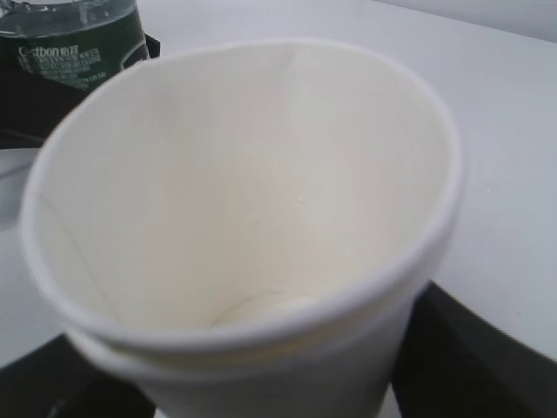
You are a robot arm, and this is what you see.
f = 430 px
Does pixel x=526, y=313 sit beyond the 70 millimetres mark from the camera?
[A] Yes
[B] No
A
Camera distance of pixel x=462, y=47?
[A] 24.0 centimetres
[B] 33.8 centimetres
B
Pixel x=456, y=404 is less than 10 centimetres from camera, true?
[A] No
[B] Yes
B
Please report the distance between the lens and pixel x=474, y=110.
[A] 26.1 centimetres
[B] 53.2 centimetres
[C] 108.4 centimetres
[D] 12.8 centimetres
A
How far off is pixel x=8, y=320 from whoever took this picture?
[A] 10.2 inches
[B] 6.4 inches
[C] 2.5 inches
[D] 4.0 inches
B
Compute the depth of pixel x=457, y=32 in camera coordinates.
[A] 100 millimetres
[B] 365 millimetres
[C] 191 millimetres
B
